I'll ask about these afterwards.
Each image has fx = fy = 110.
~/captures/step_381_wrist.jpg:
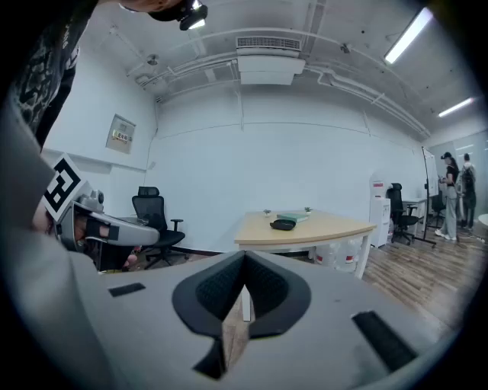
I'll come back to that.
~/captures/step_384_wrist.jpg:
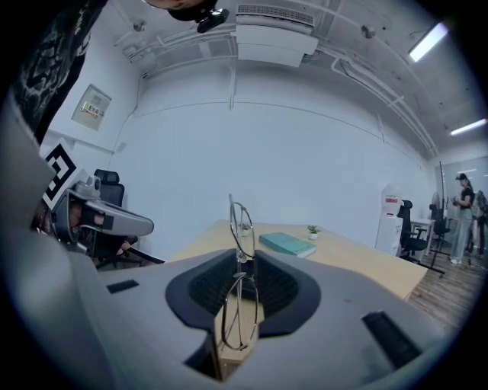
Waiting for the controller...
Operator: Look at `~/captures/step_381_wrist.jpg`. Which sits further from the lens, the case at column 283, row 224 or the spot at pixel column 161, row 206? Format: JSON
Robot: {"result": "spot at pixel column 161, row 206"}
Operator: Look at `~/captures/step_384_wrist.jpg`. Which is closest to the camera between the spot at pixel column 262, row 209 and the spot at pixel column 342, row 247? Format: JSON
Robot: {"result": "spot at pixel column 342, row 247"}
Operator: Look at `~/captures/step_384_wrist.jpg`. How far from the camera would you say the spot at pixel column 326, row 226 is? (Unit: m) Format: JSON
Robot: {"result_m": 1.1}
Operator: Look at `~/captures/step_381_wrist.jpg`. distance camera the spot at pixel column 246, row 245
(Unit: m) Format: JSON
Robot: {"result_m": 0.6}
